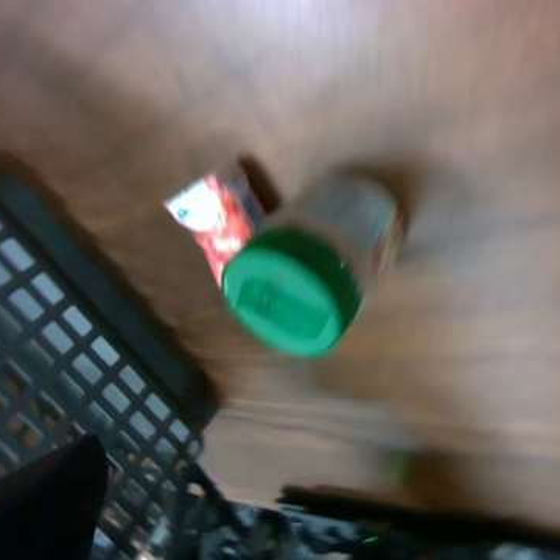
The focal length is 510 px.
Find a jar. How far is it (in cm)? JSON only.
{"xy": [299, 279], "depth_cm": 22.0}
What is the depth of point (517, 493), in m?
0.402
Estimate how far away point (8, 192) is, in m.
0.425
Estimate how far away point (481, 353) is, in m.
0.322
